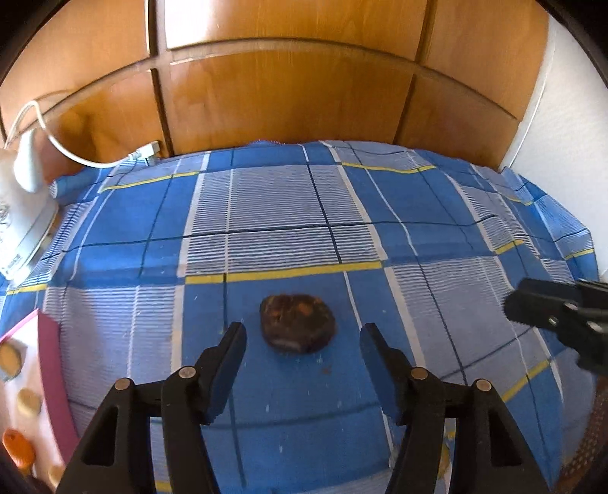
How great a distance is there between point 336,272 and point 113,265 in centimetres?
20.5

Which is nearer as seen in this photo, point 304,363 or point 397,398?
point 397,398

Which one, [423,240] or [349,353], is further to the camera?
[423,240]

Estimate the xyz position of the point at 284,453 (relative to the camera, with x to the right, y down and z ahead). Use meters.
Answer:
(-0.010, 0.114, 0.107)

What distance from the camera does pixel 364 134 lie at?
34.4cm

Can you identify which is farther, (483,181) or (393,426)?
(483,181)

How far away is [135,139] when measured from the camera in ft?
0.835

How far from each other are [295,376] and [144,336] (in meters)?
0.113

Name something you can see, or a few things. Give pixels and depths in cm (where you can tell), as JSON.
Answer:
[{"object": "wooden wardrobe", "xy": [296, 95], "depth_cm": 27.2}, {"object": "pink-rimmed box", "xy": [46, 376]}, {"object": "blue checked cloth", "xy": [274, 213], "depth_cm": 22.1}]

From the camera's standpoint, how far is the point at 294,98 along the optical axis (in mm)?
276

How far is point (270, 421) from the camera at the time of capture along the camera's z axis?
4.70 inches

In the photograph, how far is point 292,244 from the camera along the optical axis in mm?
200

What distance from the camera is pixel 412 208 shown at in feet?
0.813

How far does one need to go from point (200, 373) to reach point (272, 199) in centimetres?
19.4

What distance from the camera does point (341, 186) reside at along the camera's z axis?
0.838 feet

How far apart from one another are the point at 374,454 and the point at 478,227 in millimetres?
287

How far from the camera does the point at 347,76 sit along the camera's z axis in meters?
0.254

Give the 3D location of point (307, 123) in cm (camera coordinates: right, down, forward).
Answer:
(0.9, -21.8, 31.4)
